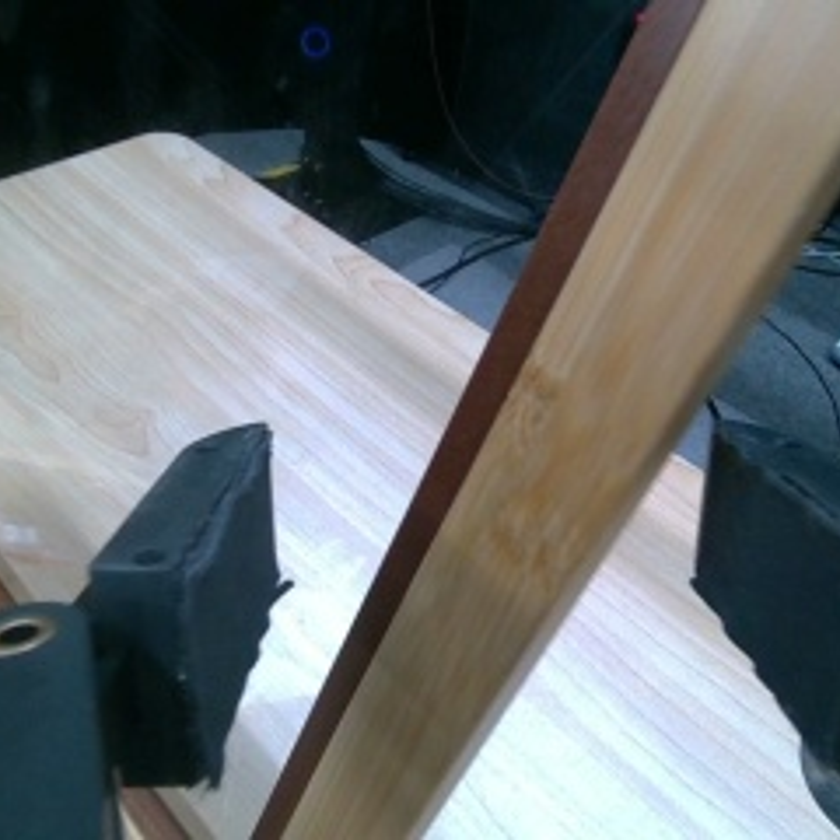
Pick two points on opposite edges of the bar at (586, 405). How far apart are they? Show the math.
Real size ≈ 2.5 cm
Edges: (490, 343), (666, 457)
Apparent size = √((666 − 490)² + (457 − 343)²) = 210 px
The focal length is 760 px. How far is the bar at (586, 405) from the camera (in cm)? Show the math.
Distance = focal length × real size / apparent size = 760 × 2.5 / 210 = 9.0 cm
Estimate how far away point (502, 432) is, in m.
0.094
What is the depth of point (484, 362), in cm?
9.3
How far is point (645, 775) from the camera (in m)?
0.264
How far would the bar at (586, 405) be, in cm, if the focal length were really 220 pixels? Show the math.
Distance = focal length × real size / apparent size = 220 × 2.5 / 210 = 2.6 cm
